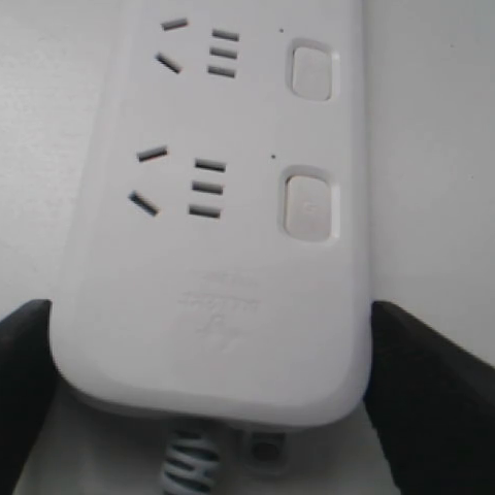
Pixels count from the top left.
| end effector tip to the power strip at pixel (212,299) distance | 0.028 m |
